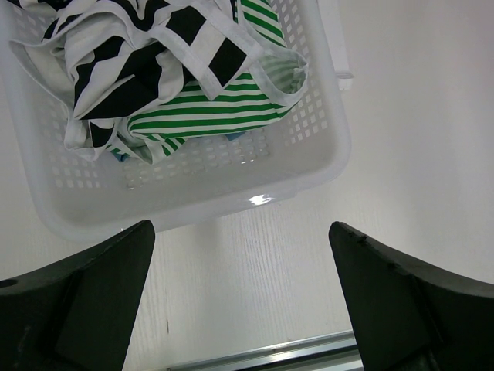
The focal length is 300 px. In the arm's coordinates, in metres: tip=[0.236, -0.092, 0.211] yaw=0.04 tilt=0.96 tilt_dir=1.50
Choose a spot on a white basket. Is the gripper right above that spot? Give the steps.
White basket: pixel (217, 177)
Going straight down, the gripper lands at: (216, 219)
Error right in the image ≈ 0.000 m
Error up in the image ≈ 0.050 m
Image right, in the arm's axes = (cos(yaw), sin(yaw)) = (cos(0.04), sin(0.04)) = (0.999, 0.040)
Image up, in the arm's axes = (-sin(yaw), cos(yaw)) = (-0.040, 0.999)
Move = error right × image right + error up × image up = 0.000 × (0.999, 0.040) + 0.050 × (-0.040, 0.999) = (-0.002, 0.050) m
Goal = tip + move = (0.236, -0.092) + (-0.002, 0.050) = (0.234, -0.042) m
Distance to move = √((-0.002)² + 0.050²) = 0.050 m
Lined up (within 0.02 m)? 0.050 ≥ 0.02, so no
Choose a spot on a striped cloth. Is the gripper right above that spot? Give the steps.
Striped cloth: pixel (244, 107)
Going straight down, the gripper lands at: (216, 219)
Error right in the image ≈ 0.015 m
Error up in the image ≈ 0.099 m
Image right, in the arm's axes = (cos(yaw), sin(yaw)) = (cos(0.04), sin(0.04)) = (0.999, 0.040)
Image up, in the arm's axes = (-sin(yaw), cos(yaw)) = (-0.040, 0.999)
Move = error right × image right + error up × image up = 0.015 × (0.999, 0.040) + 0.099 × (-0.040, 0.999) = (0.011, 0.100) m
Goal = tip + move = (0.236, -0.092) + (0.011, 0.100) = (0.247, 0.008) m
Distance to move = √(0.011² + 0.100²) = 0.101 m
Lined up (within 0.02 m)? 0.101 ≥ 0.02, so no
